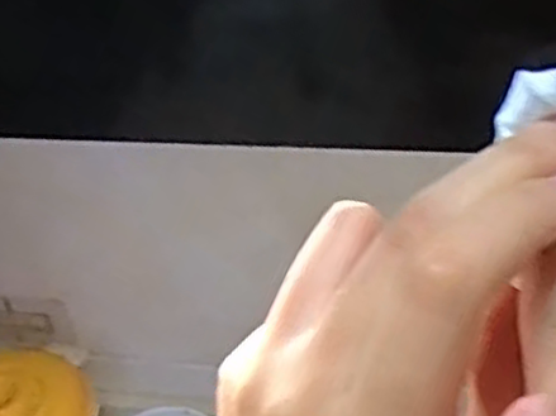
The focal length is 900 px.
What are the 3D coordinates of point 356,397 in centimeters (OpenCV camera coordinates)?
(1.6, 3.7, 17.6)

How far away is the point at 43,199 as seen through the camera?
3.208ft

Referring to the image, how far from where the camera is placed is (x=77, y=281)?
105.2 centimetres

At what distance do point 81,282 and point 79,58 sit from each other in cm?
62.1

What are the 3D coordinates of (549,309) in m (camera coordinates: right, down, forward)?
(0.056, 0.021, 0.183)

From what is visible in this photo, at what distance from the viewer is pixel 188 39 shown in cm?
50.4

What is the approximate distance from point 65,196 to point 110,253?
9.3 cm

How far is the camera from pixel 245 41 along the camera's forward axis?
53.1cm

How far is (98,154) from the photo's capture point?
0.954 meters

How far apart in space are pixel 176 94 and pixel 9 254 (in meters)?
0.599

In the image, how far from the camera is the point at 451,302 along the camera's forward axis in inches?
6.39

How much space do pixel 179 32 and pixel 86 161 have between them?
0.481m

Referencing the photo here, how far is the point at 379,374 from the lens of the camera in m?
0.172

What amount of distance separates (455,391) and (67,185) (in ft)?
2.746

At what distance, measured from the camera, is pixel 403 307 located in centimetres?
16.7

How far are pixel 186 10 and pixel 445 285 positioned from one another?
362 mm

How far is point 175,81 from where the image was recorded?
50.8cm

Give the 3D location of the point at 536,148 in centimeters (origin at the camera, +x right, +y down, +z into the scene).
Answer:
(5.4, -1.2, 18.6)
